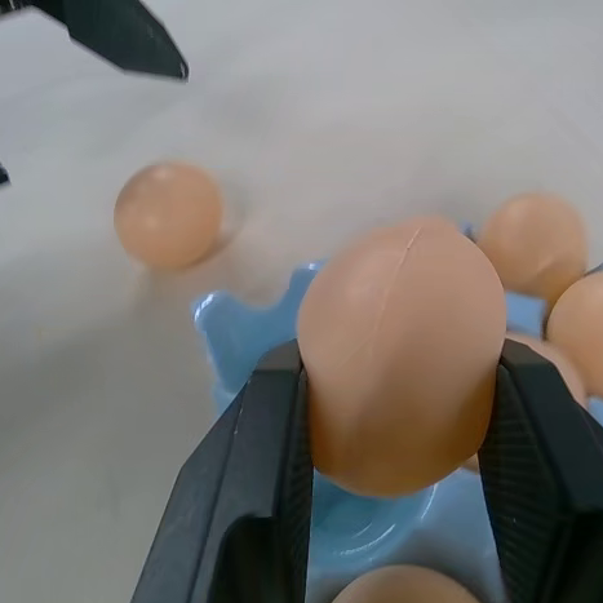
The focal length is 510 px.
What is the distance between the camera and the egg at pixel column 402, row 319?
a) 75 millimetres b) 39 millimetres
a
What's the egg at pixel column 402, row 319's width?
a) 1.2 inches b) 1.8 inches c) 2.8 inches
a
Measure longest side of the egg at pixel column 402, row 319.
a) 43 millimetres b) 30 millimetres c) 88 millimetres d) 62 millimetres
a
